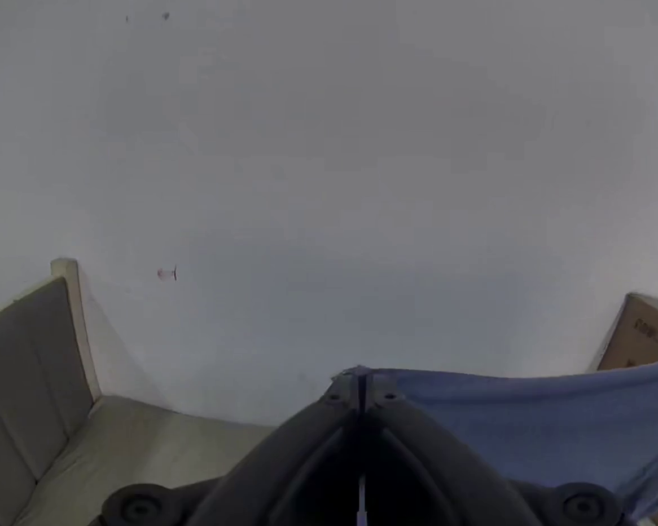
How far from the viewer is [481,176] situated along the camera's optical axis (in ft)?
1.97

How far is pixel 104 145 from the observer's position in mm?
579

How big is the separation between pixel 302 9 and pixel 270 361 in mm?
766

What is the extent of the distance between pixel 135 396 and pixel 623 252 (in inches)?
56.78

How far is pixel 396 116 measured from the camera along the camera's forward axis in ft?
1.87

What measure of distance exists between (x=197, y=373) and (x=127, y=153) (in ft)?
1.77

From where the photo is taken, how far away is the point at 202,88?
1.810 ft

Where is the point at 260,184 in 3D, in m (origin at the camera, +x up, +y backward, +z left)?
(0.153, -0.610, 0.136)

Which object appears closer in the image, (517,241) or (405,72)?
(405,72)

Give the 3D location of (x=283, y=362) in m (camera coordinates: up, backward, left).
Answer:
(-0.234, -0.729, 0.110)

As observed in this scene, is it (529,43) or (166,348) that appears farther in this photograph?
(166,348)

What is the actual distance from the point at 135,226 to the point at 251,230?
0.27 meters

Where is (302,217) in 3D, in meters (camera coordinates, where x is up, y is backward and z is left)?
(0.090, -0.629, 0.052)

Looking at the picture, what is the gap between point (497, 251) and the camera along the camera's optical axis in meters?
0.65

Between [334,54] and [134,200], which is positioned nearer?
[334,54]

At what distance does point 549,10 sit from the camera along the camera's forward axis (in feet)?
1.55

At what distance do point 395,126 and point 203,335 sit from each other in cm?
62.2

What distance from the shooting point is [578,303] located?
0.69 m

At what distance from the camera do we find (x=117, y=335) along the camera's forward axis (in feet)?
2.34

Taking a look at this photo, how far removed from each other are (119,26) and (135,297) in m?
0.64

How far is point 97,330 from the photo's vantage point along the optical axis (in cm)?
71.1
